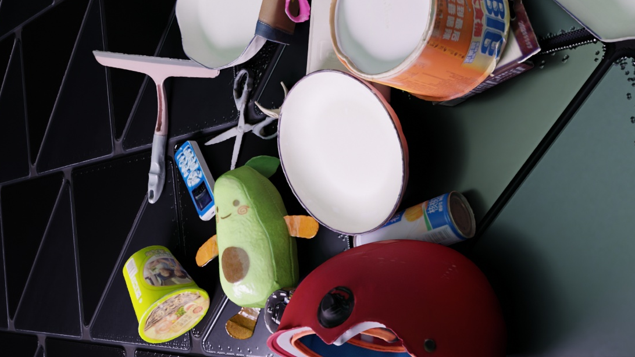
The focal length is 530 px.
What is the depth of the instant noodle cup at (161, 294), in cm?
84.8
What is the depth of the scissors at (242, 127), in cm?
79.4
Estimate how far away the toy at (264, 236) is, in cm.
72.5
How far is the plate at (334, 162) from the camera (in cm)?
61.3
